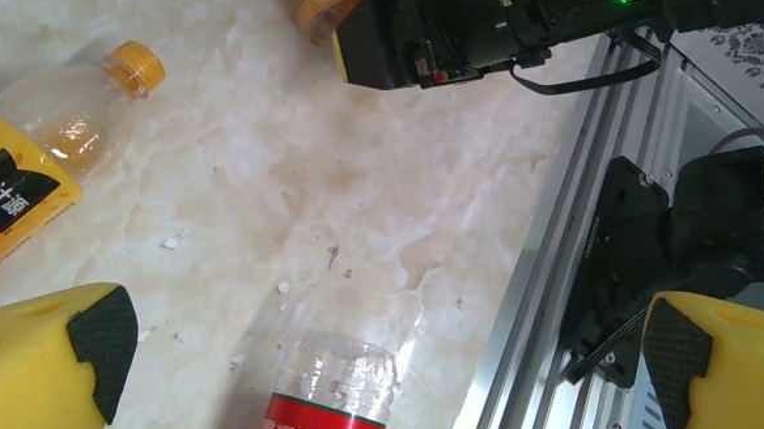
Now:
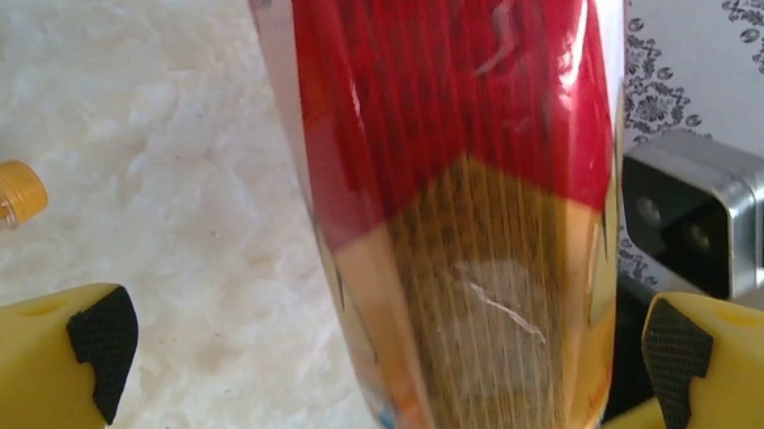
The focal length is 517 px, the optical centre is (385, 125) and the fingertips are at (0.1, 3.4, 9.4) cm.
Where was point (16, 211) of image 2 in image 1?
[144, 82]
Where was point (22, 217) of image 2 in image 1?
[150, 87]
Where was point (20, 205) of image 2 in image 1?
[145, 77]
